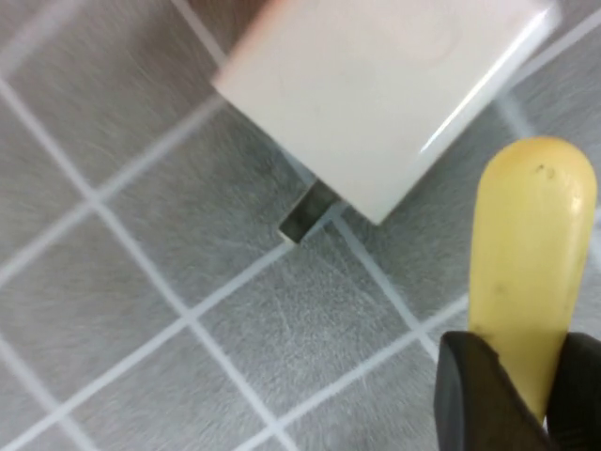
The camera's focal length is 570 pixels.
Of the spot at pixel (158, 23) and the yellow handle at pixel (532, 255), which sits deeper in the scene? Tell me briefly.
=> The spot at pixel (158, 23), it's more distant.
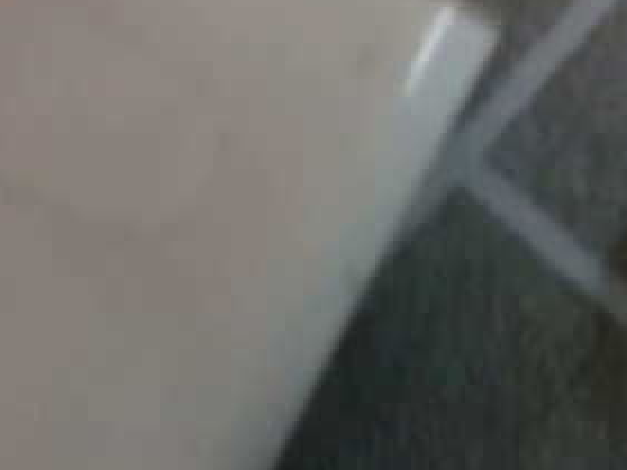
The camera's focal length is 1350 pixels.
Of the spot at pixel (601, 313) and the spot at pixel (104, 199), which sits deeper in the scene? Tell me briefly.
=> The spot at pixel (601, 313), it's more distant.
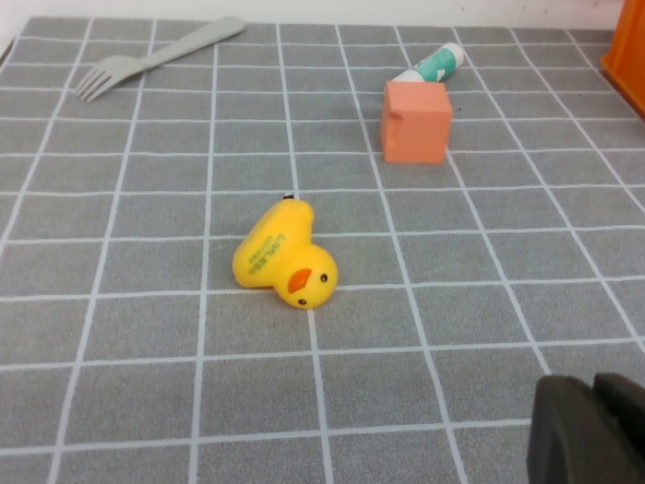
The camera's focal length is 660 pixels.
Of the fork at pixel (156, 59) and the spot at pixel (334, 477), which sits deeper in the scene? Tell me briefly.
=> The fork at pixel (156, 59), it's more distant.
